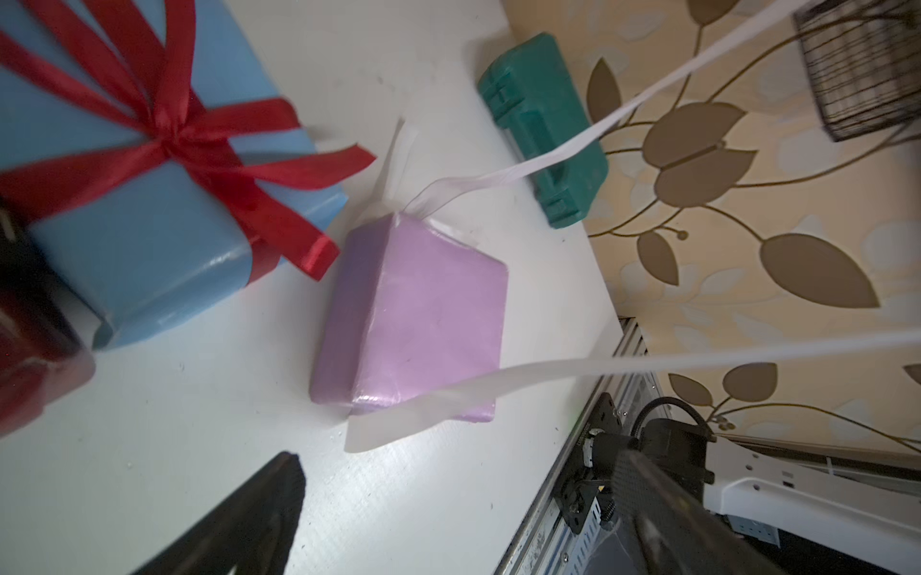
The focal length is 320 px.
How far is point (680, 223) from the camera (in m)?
0.57
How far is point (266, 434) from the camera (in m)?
0.23
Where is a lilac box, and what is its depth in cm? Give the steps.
Pixel: (417, 310)
Edge pixels: (398, 402), (438, 232)
Size in pixels = sqrt((438 - 398)^2 + (402 - 232)^2) = 175 px
Physical size: about 12.3 cm
Distance from the camera = focal length * physical size / size in pixels = 320 * 12.3 / 175 = 22.5 cm
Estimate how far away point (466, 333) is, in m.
0.26
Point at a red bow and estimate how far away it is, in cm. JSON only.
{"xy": [209, 156], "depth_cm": 16.1}
